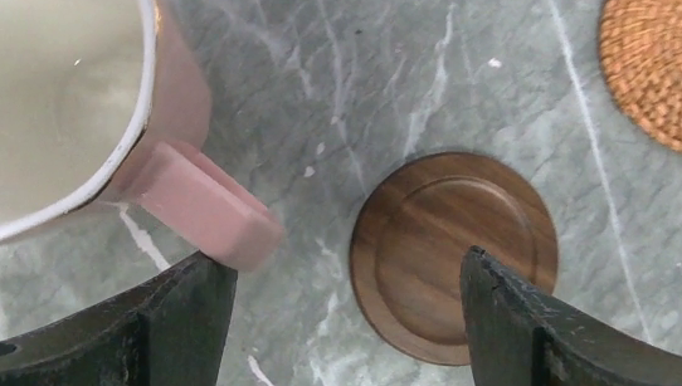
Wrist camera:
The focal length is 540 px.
Input: Which is closest to the camera between the spot at pixel x=32, y=348 and the dark brown coaster at pixel x=447, y=235?
Output: the spot at pixel x=32, y=348
Input: camera to the spot at pixel x=91, y=101 distance pls
I need it in mm.
Output: about 214mm
Input: Distance of the spot at pixel x=654, y=253 from the lens? I need it in mm.
Output: about 238mm
Input: Distance of the spot at pixel x=508, y=49 from the lens? I need it in mm.
Output: about 234mm
